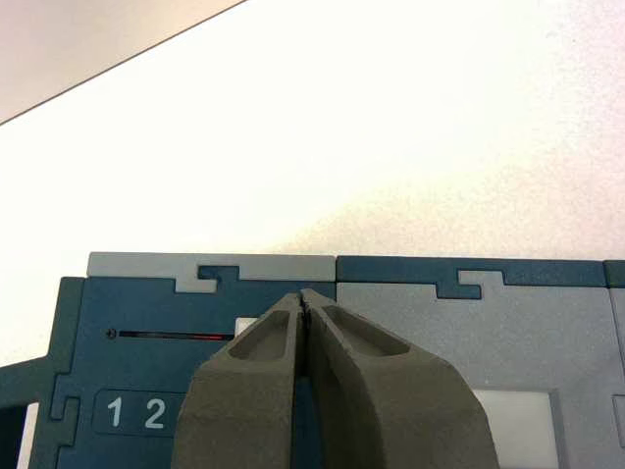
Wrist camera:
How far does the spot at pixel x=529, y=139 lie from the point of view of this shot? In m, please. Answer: 0.283 m from the camera.
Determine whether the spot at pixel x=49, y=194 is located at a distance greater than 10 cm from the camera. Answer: Yes.
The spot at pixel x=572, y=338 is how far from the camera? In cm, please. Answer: About 16.0 cm.
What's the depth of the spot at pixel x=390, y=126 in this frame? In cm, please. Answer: I'd estimate 28.6 cm.
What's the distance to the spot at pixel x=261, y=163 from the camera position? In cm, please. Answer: That's 27.7 cm.
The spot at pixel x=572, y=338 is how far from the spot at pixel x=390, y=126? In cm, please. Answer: I get 17.2 cm.
